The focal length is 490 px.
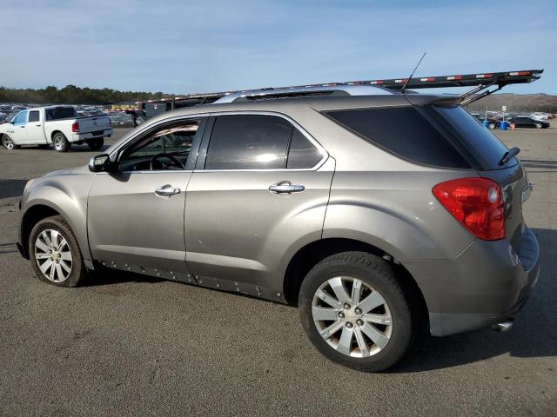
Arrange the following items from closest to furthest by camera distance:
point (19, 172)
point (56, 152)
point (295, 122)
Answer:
1. point (295, 122)
2. point (19, 172)
3. point (56, 152)

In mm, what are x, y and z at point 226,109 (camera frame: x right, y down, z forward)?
(-406, -774, 3863)

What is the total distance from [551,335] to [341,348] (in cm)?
165

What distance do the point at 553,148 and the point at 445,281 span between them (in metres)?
22.1

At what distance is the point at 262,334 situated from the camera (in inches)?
149

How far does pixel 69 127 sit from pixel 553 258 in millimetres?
18043

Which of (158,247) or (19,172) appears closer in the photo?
(158,247)

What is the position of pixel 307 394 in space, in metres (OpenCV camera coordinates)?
(0.18, 1.13, 2.99)

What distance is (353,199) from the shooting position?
3119mm

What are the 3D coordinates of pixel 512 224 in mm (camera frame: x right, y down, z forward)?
(1463, 101, 3086)

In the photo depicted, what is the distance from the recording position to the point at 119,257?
4312mm

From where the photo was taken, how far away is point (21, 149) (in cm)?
2162

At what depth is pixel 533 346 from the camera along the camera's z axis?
138 inches

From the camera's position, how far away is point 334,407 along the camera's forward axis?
2.86 metres

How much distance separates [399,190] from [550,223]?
16.6ft

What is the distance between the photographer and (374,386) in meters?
3.07

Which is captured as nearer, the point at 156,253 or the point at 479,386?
the point at 479,386

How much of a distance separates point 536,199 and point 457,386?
281 inches

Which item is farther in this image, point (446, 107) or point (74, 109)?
point (74, 109)

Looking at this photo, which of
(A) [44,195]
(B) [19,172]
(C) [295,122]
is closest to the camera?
(C) [295,122]

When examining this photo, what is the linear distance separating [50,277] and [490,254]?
13.1 ft

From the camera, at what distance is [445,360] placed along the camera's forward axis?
336cm

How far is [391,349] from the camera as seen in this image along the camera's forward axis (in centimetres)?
309
